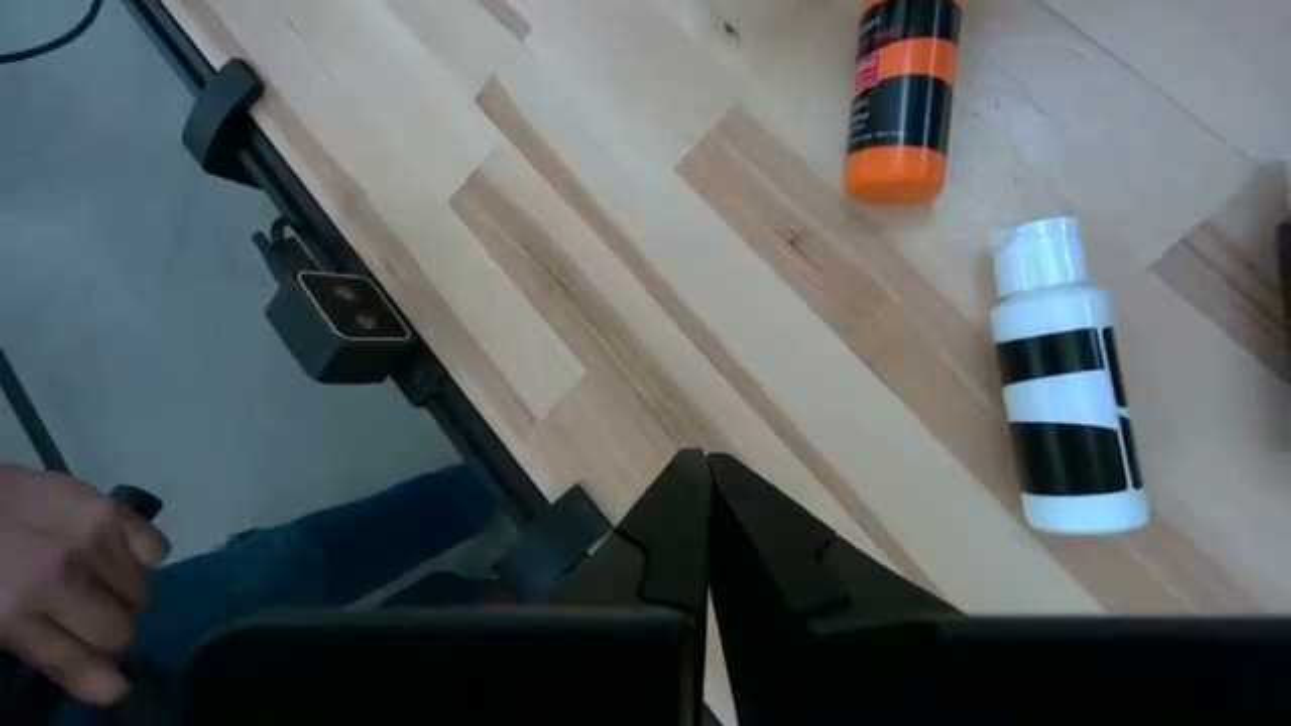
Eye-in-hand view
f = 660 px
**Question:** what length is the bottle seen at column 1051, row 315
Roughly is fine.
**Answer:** Maybe 97 mm.

